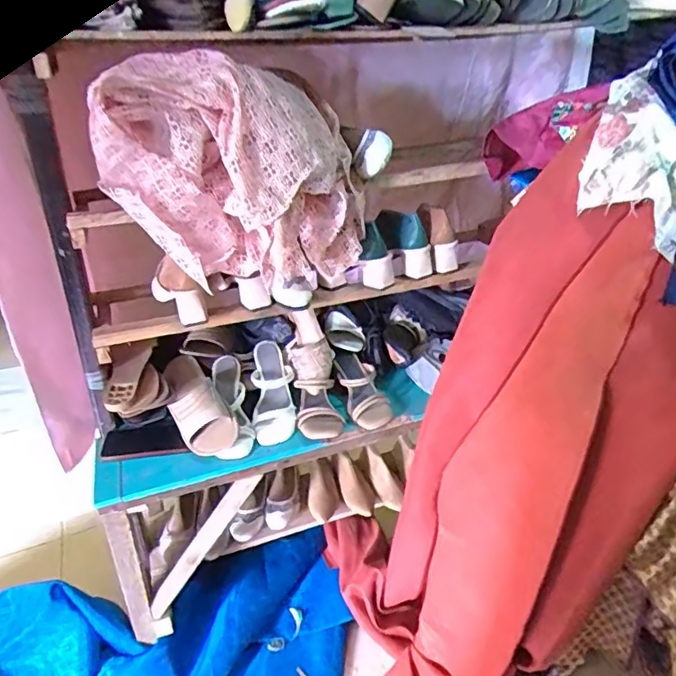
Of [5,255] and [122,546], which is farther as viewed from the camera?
[122,546]

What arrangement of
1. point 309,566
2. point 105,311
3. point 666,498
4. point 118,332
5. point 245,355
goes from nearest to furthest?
1. point 666,498
2. point 118,332
3. point 105,311
4. point 245,355
5. point 309,566

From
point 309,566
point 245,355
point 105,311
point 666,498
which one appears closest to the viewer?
point 666,498

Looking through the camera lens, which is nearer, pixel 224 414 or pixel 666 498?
pixel 666 498

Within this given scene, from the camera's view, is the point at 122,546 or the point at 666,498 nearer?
the point at 666,498

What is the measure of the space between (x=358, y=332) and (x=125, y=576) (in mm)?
679

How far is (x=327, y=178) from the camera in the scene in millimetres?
815

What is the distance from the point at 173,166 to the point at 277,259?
0.20 meters

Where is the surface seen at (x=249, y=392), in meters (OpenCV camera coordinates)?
(-0.186, 0.114, 1.148)

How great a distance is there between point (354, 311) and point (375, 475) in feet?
1.59

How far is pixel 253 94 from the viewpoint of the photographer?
2.556 feet

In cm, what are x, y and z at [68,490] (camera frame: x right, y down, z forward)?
(-85.8, 48.6, 173.4)

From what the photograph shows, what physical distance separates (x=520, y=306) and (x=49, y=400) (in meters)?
0.89

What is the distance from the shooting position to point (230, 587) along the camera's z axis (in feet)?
4.43

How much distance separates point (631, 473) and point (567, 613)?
0.976 feet

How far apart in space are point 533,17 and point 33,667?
155.8cm

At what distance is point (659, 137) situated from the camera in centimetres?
77.9

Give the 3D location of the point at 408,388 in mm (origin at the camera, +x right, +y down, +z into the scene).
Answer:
(152, 110, 1175)

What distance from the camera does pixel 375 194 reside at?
1322 mm

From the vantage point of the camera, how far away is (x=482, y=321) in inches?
37.77

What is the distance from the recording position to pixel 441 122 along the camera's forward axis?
4.809ft

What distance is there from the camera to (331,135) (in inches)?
34.95

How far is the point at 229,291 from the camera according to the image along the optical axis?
107.4cm
